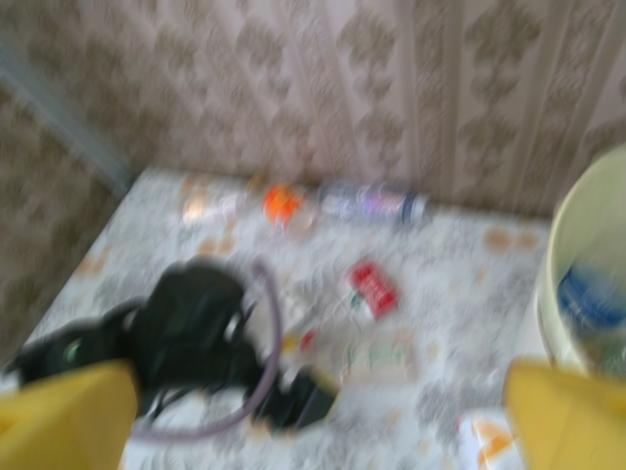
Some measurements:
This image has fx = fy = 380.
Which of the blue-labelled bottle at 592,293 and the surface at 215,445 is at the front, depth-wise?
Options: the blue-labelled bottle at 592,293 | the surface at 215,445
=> the blue-labelled bottle at 592,293
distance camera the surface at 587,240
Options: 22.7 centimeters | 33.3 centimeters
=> 33.3 centimeters
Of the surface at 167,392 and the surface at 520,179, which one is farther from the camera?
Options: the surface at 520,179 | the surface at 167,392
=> the surface at 520,179
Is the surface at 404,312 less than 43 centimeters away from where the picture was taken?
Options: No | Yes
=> No
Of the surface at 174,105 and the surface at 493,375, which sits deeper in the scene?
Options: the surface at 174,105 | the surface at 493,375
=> the surface at 174,105
